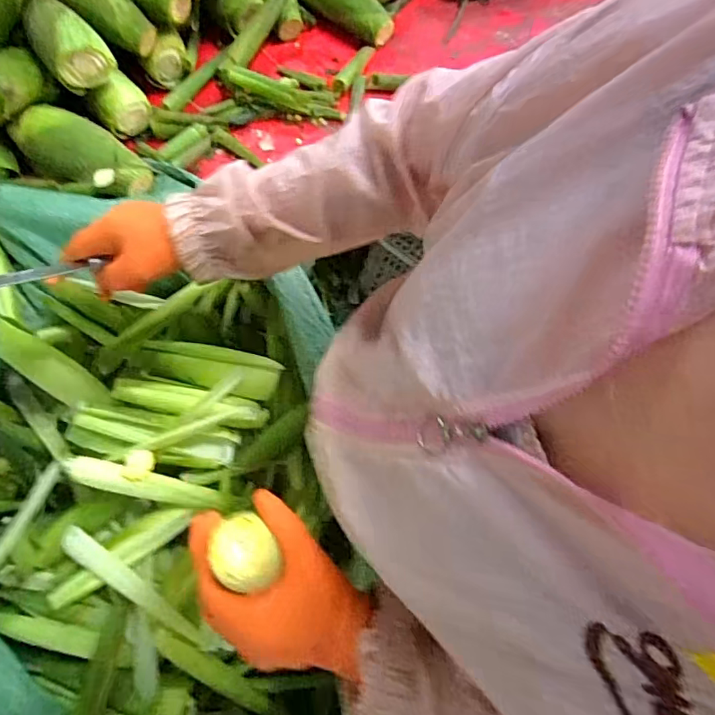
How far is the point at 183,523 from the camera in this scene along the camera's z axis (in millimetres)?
613

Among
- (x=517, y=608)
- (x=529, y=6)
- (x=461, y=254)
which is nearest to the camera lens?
(x=517, y=608)

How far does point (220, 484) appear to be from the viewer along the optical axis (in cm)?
63.0

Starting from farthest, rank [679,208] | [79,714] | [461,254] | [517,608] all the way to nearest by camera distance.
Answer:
[79,714]
[461,254]
[517,608]
[679,208]

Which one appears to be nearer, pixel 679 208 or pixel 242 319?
pixel 679 208

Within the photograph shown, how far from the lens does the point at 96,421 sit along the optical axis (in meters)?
0.56

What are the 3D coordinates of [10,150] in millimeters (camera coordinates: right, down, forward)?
(-447, -266, 554)

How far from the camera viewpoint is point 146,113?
611 millimetres

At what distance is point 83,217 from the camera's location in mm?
525

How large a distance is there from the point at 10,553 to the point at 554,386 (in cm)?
62.5

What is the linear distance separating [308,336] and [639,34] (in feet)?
1.49

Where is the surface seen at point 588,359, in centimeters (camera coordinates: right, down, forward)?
(9.3, -0.2, 22.3)

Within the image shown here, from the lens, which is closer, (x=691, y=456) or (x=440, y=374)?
(x=691, y=456)

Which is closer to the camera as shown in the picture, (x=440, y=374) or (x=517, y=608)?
(x=517, y=608)

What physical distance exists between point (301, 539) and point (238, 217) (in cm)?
25.3

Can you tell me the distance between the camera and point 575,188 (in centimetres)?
23.0

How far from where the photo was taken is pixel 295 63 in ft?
2.36

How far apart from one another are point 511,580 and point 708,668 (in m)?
0.07

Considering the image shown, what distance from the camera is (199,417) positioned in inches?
23.69

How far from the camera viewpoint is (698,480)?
0.20 meters

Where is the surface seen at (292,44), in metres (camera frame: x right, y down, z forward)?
(-0.105, -0.504, 0.722)

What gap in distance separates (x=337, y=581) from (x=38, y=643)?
43.3 cm

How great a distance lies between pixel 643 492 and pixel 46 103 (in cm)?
71.1
